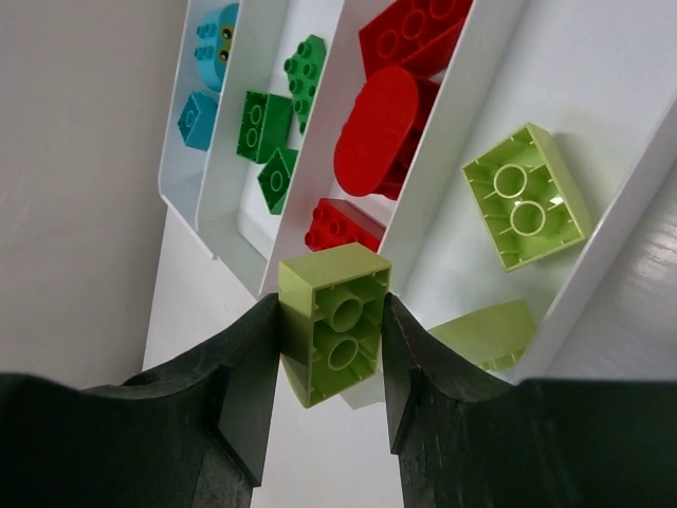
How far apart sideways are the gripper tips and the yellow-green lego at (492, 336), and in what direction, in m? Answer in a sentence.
To line the gripper up with the yellow-green lego at (492, 336), it needs to move 0.060 meters right.
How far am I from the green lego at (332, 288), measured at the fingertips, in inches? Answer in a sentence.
The green lego at (332, 288) is located 0.9 inches from the end effector's fingertips.
